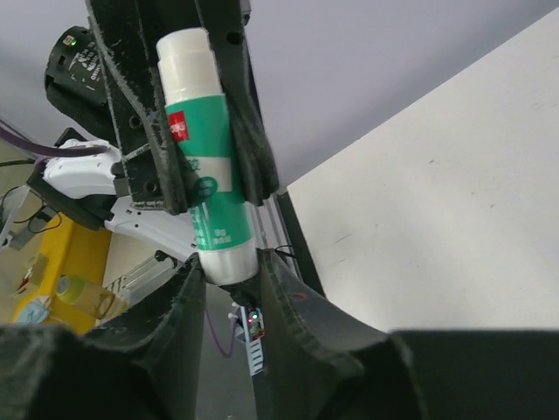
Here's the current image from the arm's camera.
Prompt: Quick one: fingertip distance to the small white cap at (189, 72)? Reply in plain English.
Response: Close to 7.1 centimeters.

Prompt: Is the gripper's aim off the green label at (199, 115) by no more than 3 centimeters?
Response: No.

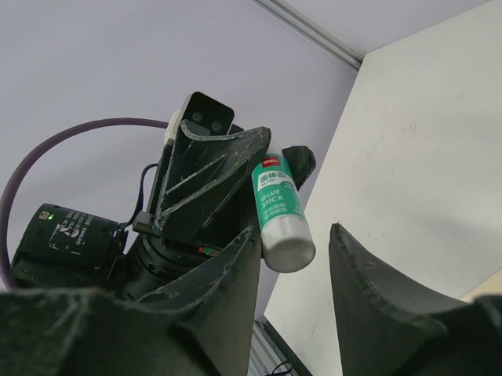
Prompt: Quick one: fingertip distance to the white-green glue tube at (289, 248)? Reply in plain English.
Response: Close to 2.0 centimeters.

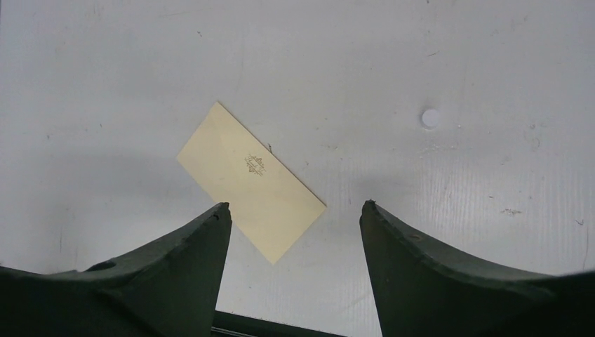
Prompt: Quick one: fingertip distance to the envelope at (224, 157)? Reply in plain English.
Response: Close to 30.7 centimeters.

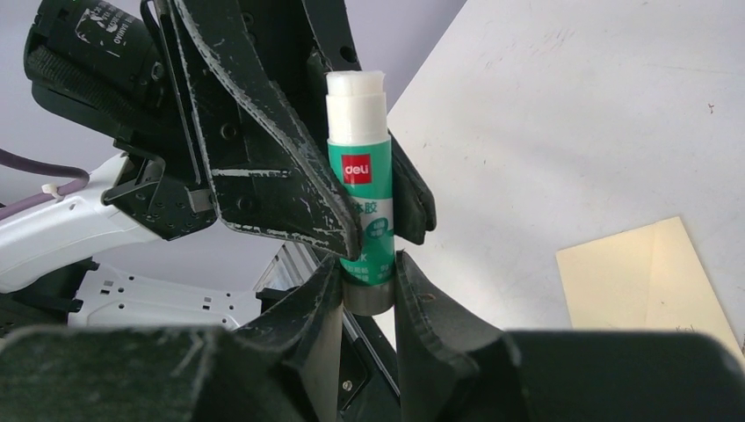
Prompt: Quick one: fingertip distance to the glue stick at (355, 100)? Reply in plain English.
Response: Close to 6.5 centimeters.

